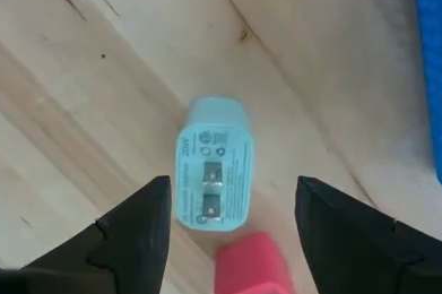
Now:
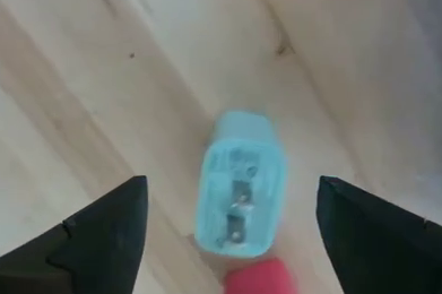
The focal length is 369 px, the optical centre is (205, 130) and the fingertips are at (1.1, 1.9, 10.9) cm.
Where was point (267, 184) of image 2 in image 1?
[237, 161]
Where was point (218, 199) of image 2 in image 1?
[193, 180]
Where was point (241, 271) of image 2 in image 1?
[230, 246]
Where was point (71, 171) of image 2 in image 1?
[58, 168]
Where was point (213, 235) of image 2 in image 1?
[193, 213]
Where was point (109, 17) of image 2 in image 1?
[78, 22]
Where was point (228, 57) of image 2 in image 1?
[194, 47]
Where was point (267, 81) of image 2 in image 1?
[233, 66]
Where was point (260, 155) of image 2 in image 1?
[227, 136]
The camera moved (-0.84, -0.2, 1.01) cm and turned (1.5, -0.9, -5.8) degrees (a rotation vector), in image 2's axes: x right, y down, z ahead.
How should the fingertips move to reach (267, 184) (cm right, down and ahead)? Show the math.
Match in image 1: (237, 161)
Lens distortion: small
Without the rotation = (237, 161) rotated by (-1.5, 0.9, 5.8) degrees = (239, 174)
Disparity in x = 239 - 267 = -28 px
Pixels from centre = 239 - 205 = 34 px
Depth = (focal length · move right - pixels from centre · move ahead) / disparity = (369 · (-0.84) - 34 · 1.01) / (-28) = (-309.96 - 34.34) / (-28) = -344.3 / (-28) = 12.3 cm
Right of the camera = (x - centre x) · depth / focal length = (267 - 205) · 12.3 / 369 = 2.1 cm
Down from the camera = (y - centre y) · depth / focal length = (184 - 130) · 12.3 / 369 = 1.8 cm
Offset = (right, down, depth) - fingertips = (2.1, 1.8, 12.3) - (1.1, 1.9, 10.9) = (1.0, -0.1, 1.4) cm
Between the fingers? maybe
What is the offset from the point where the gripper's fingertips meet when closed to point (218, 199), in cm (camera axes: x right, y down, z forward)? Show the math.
Match in image 1: (193, 180)
Lens distortion: small
Without the rotation = (193, 180) rotated by (-1.5, 0.9, 5.8) degrees = (193, 189)
Disparity in x = 193 - 218 = -25 px
Pixels from centre = 193 - 205 = -12 px
Depth = (focal length · move right - pixels from centre · move ahead) / disparity = (369 · (-0.84) - (-12) · 1.01) / (-25) = (-309.96 - (-12.12)) / (-25) = -297.84 / (-25) = 11.9 cm
Right of the camera = (x - centre x) · depth / focal length = (218 - 205) · 11.9 / 369 = 0.4 cm
Down from the camera = (y - centre y) · depth / focal length = (199 - 130) · 11.9 / 369 = 2.2 cm
Offset = (right, down, depth) - fingertips = (0.4, 2.2, 11.9) - (1.1, 1.9, 10.9) = (-0.7, 0.3, 1.0) cm
Between the fingers? maybe
